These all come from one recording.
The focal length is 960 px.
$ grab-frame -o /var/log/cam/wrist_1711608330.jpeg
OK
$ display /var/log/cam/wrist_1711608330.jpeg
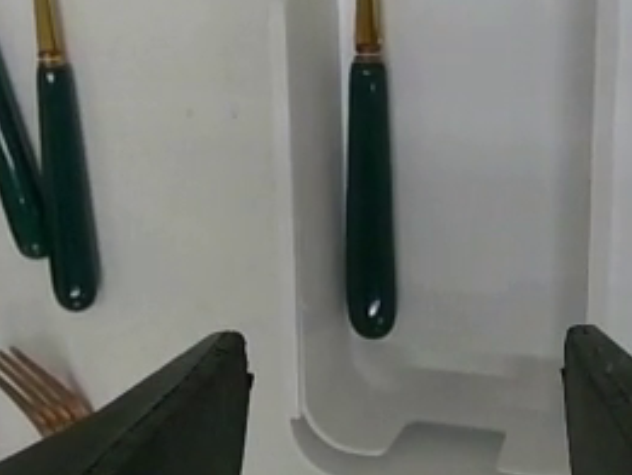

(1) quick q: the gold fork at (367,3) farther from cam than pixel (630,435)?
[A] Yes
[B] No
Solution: A
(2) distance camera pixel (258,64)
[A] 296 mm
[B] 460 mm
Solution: A
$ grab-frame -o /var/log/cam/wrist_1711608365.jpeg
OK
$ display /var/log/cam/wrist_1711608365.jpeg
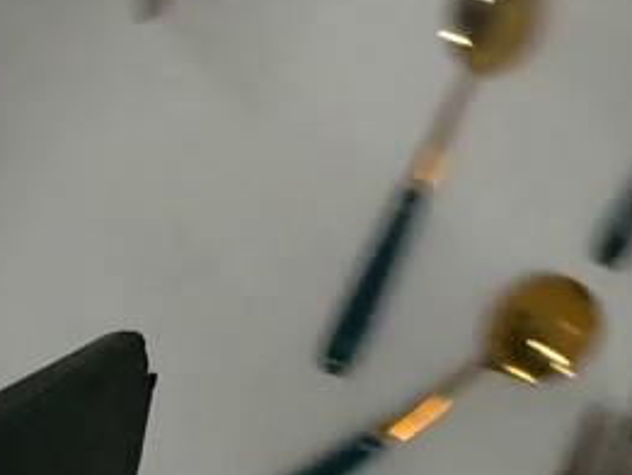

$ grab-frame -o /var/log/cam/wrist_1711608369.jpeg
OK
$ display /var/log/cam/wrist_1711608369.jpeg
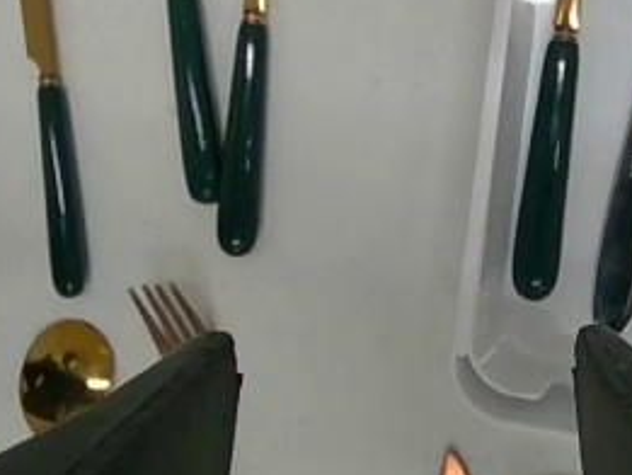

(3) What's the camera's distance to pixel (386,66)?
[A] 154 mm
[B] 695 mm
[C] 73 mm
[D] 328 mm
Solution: D
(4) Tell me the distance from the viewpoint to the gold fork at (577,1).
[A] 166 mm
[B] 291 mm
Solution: B
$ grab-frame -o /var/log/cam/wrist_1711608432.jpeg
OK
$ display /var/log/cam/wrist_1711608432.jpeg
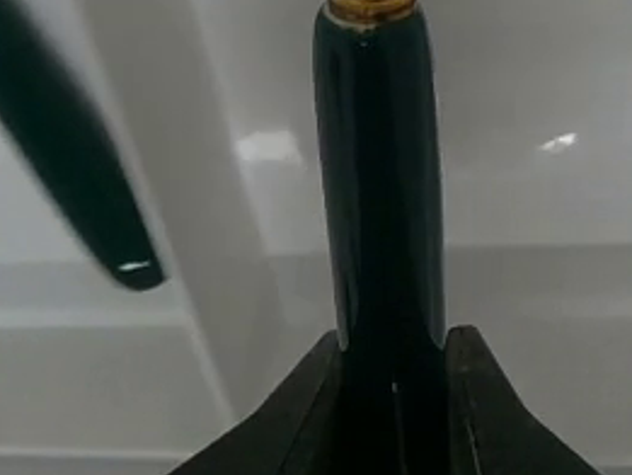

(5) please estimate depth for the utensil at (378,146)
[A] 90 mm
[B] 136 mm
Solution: A
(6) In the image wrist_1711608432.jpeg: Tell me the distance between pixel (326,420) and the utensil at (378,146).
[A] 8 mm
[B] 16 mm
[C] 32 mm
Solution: C
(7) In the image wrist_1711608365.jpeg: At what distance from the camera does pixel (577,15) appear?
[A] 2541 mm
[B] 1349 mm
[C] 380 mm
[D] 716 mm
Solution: C
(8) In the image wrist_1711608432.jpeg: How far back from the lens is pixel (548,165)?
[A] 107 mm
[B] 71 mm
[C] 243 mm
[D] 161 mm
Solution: D
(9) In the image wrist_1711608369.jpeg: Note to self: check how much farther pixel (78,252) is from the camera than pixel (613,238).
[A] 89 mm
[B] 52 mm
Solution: A
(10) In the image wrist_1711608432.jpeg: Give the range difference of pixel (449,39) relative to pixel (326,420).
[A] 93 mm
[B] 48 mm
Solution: B
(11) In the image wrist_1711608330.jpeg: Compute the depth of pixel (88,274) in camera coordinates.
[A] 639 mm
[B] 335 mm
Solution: B
